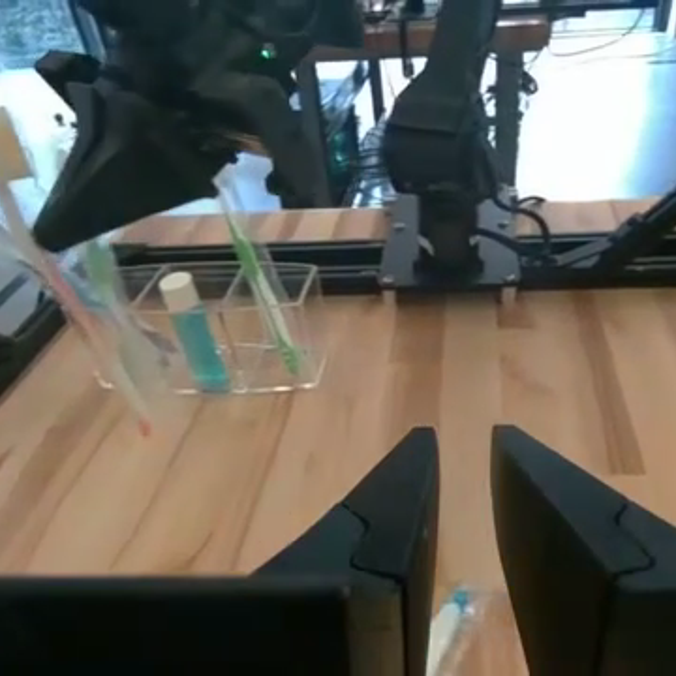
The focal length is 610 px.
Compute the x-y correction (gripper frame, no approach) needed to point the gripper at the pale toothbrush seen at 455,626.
right by 1.1 cm; down by 18.6 cm
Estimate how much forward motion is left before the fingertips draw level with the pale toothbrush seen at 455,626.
14.6 cm
